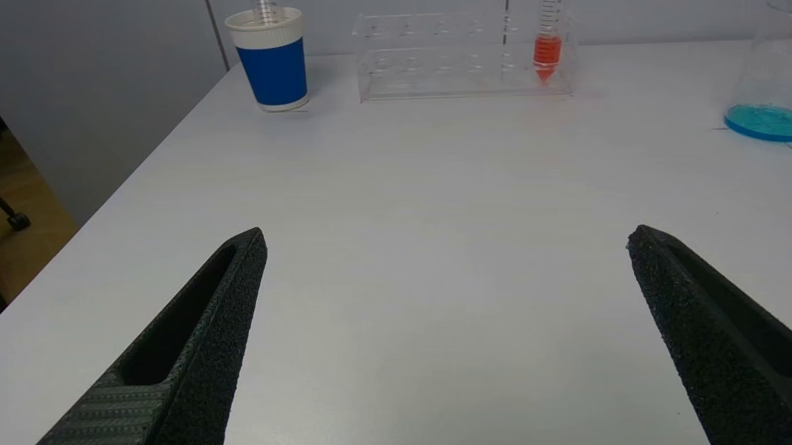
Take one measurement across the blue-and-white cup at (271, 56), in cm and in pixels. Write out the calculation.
True size ≈ 6.9 cm
Edges: (244, 68), (303, 44)
Size in pixels = √((303 − 244)² + (68 − 44)²) = 64 px
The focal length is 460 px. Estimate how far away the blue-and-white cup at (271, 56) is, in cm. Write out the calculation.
Distance = focal length × true size / size in pixels = 460 × 6.9 / 64 = 49.6 cm
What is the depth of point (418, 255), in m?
0.328
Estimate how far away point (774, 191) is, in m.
0.362
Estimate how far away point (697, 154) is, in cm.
41.0
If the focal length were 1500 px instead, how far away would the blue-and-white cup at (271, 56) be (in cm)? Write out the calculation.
Distance = focal length × true size / size in pixels = 1500 × 6.9 / 64 = 161.7 cm
